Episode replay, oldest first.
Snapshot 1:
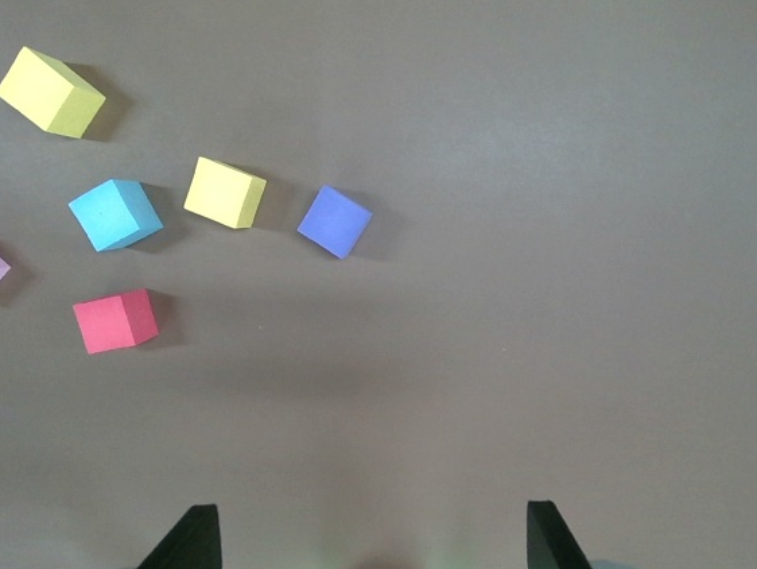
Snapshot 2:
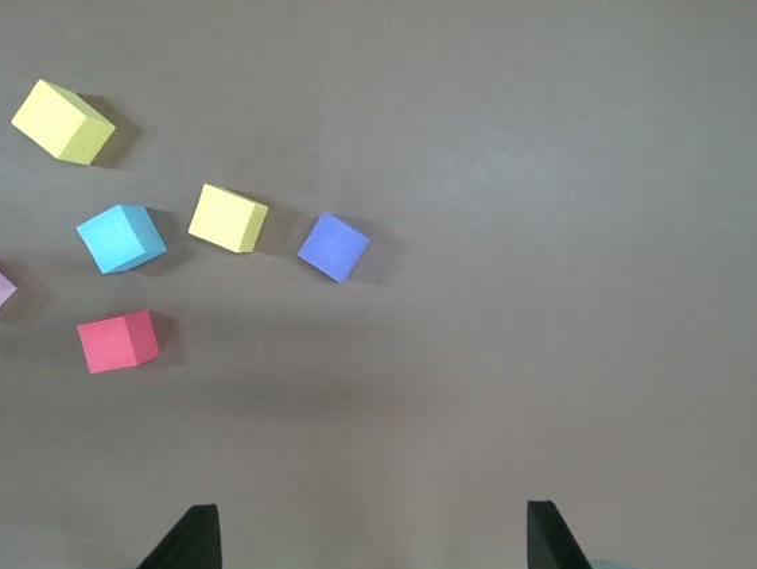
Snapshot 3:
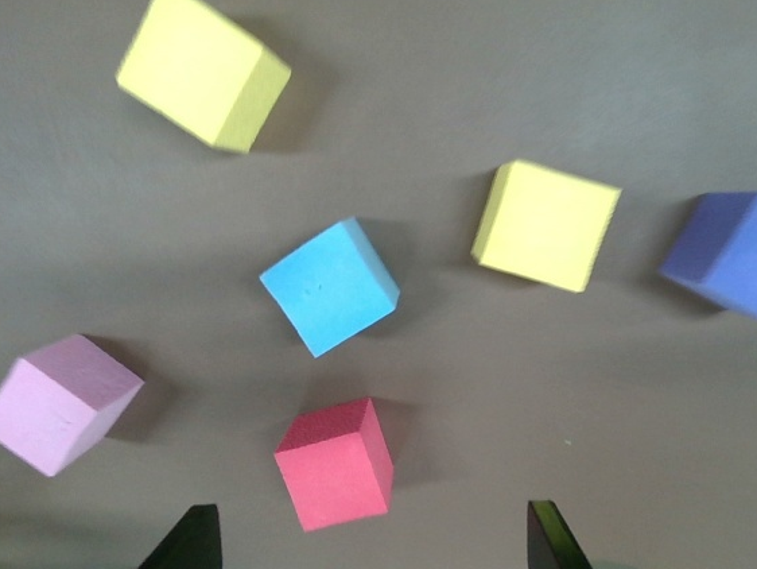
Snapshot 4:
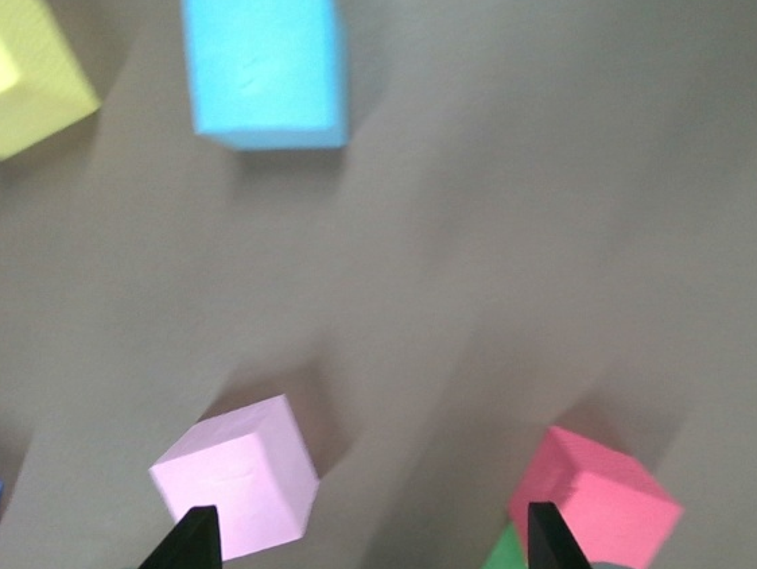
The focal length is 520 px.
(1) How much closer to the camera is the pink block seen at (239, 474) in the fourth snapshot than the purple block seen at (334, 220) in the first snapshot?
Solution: 314 millimetres
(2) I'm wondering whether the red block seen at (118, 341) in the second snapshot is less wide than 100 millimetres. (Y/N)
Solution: Y
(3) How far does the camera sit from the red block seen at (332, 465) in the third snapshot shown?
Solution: ~336 millimetres
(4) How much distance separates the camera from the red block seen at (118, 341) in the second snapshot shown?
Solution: ~618 millimetres
